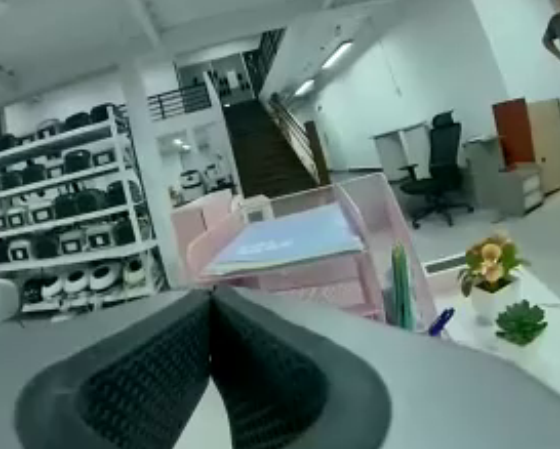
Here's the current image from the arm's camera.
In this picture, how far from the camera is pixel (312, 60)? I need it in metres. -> By my estimate, pixel (312, 60) is 5.17 metres from the camera.
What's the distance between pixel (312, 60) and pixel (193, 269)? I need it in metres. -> The real-world distance between pixel (312, 60) and pixel (193, 269) is approximately 5.67 metres.
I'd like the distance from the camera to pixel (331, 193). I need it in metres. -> Pixel (331, 193) appears at a camera distance of 0.68 metres.
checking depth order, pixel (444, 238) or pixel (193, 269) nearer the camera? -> Between pixel (444, 238) and pixel (193, 269), the one that comes first in depth is pixel (193, 269).
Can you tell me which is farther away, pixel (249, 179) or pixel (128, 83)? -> Comparing pixel (249, 179) with pixel (128, 83), the object at greater depth is pixel (249, 179).
